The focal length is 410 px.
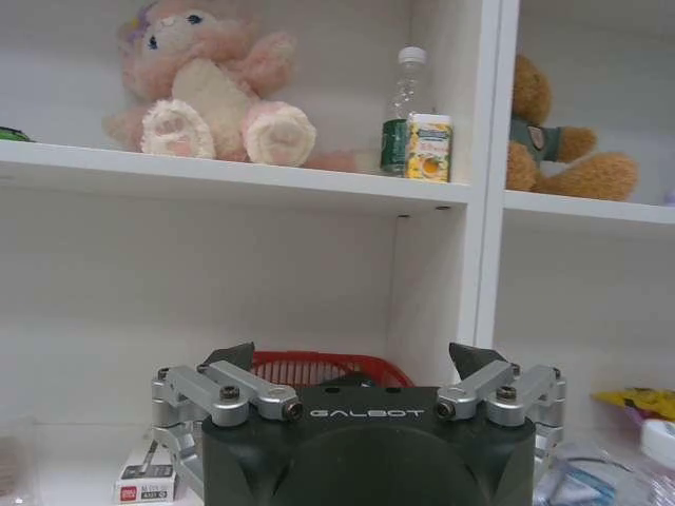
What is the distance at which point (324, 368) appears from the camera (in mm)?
618

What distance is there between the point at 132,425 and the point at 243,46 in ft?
1.77

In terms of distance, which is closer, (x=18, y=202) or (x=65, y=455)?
(x=65, y=455)

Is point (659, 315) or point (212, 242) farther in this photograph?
point (659, 315)

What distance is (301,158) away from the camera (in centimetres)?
43.2

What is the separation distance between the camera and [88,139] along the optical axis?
569mm

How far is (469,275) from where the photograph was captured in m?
0.41

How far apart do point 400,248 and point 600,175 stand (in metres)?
0.26

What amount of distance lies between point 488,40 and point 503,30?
0.063 ft

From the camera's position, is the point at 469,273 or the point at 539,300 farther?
the point at 539,300

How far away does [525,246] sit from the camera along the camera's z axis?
674mm

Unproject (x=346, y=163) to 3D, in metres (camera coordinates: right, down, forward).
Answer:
(0.017, -0.125, 0.557)

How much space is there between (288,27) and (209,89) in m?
0.20

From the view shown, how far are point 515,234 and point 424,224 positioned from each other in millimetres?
239

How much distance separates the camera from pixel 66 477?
45.5cm

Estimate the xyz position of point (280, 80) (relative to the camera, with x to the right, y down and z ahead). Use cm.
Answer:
(-6.5, -21.4, 49.9)

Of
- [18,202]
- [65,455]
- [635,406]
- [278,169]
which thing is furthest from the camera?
[635,406]

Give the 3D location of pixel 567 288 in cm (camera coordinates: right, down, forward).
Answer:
(39.2, 5.3, 68.7)

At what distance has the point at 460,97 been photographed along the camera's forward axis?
433mm

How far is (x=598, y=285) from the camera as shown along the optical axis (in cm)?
69.5

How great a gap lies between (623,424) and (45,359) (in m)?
0.92

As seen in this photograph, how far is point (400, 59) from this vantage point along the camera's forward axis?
20.02 inches

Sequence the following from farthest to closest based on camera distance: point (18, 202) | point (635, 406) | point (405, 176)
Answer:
1. point (635, 406)
2. point (18, 202)
3. point (405, 176)
